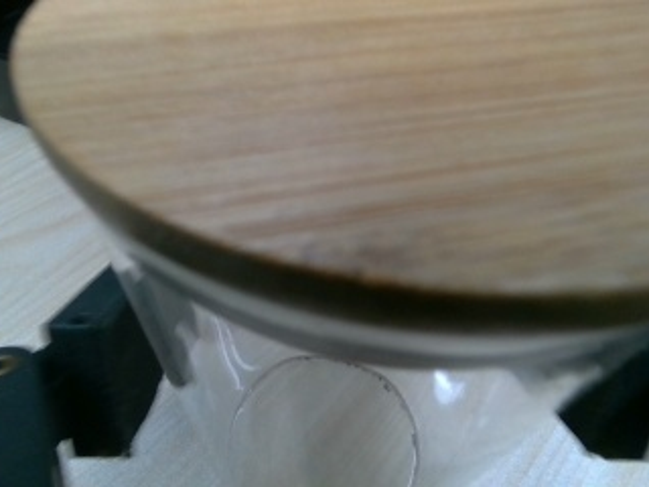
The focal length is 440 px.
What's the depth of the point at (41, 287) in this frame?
Approximately 16.7 cm.
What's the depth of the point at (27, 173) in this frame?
Approximately 21.2 cm.
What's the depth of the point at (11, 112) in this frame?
Approximately 23.7 cm.
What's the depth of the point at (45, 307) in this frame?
Approximately 16.2 cm.
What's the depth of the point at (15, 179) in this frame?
Approximately 20.9 cm.
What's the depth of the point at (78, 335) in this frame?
Approximately 6.4 cm.
